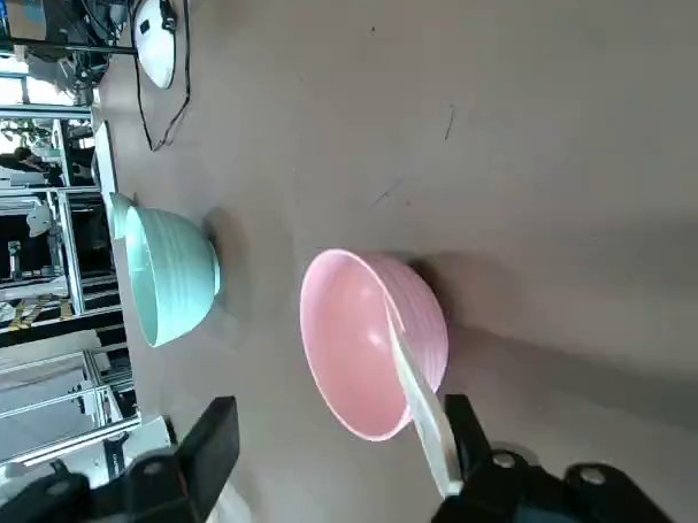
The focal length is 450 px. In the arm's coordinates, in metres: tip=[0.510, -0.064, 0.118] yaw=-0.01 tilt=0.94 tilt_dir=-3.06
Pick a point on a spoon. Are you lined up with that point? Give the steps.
Spoon: at (419, 413)
Where the gripper would land if lowered vertically: (425, 373)
Gap right in the picture ≈ 0.006 m
Gap up in the picture ≈ -0.012 m
Picture right, in the arm's axes = (cos(yaw), sin(yaw)) = (cos(-0.01), sin(-0.01)) = (1.000, -0.010)
Picture up, in the arm's axes = (-sin(yaw), cos(yaw)) = (0.010, 1.000)
Move = gap right * picture right + gap up * picture up = 0.006 * (1.000, -0.010) + (-0.012) * (0.010, 1.000) = (0.006, -0.012) m
Target = tip + move = (0.510, -0.064) + (0.006, -0.012) = (0.516, -0.076) m
Distance to move = sqrt(0.006^2 + (-0.012)^2) = 0.013 m
Lined up (within 0.02 m)? 0.013 < 0.02, so yes
